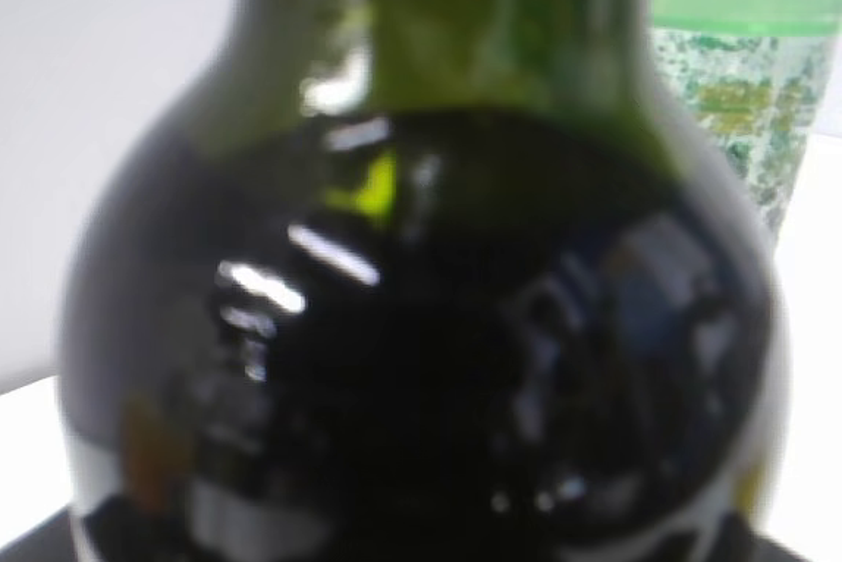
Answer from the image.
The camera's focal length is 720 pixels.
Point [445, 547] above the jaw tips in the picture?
no

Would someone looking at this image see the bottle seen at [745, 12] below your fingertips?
no

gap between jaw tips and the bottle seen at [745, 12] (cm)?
approx. 11.6 centimetres

